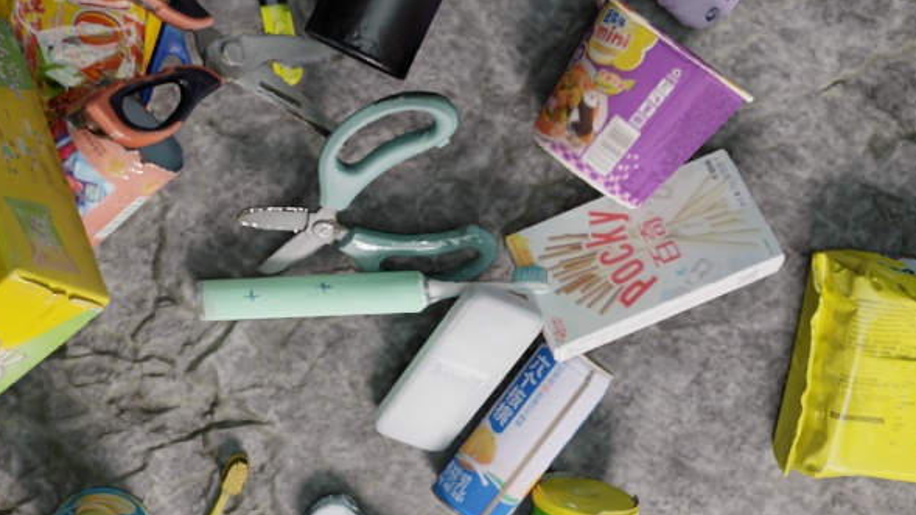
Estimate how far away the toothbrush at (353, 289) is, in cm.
89.9
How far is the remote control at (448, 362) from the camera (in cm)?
91.2
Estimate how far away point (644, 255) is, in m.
0.900
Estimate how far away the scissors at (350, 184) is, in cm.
87.4
